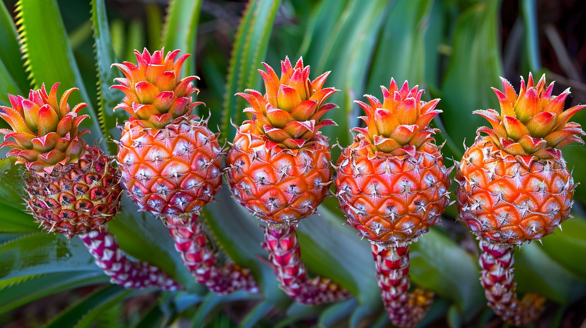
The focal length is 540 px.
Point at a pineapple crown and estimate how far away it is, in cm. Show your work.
Pixel: (290, 106)
Edge pixels: (268, 143), (309, 66)
Size in pixels = √((309 − 268)² + (143 − 66)²) = 87 px
Real size ≈ 5.8 cm
Distance from the camera = focal length × real size / size in pixels = 540 × 5.8 / 87 = 36.0 cm
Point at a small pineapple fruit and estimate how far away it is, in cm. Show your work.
Pixel: (286, 170)
Edge pixels: (280, 63), (296, 300)
Size in pixels = √((296 − 280)² + (300 − 63)²) = 238 px
Real size ≈ 15.9 cm
Distance from the camera = focal length × real size / size in pixels = 540 × 15.9 / 238 = 36.1 cm
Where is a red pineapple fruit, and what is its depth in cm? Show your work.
Pixel: (173, 161)
Edge pixels: (138, 52), (217, 293)
Size in pixels = √((217 − 138)² + (293 − 52)²) = 254 px
Real size ≈ 17.2 cm
Distance from the camera = focal length × real size / size in pixels = 540 × 17.2 / 254 = 36.6 cm
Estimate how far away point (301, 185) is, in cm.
35.9
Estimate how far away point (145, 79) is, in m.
0.368
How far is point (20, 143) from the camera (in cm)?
36.5
